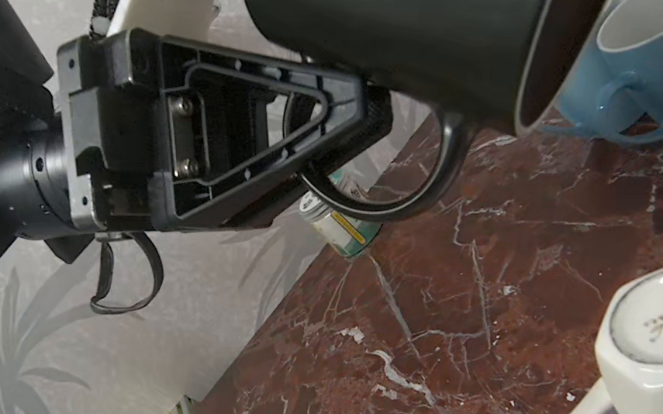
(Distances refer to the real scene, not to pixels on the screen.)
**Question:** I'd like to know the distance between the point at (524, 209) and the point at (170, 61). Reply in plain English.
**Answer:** 16in

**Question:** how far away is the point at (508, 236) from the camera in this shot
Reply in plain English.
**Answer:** Roughly 20in from the viewpoint.

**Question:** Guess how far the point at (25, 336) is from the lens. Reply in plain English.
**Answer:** It's about 28in away.

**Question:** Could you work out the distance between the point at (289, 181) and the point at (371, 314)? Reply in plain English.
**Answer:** Close to 16in.

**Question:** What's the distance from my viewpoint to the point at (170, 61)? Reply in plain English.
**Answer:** Around 8in.

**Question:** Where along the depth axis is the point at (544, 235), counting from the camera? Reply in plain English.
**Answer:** Close to 19in.

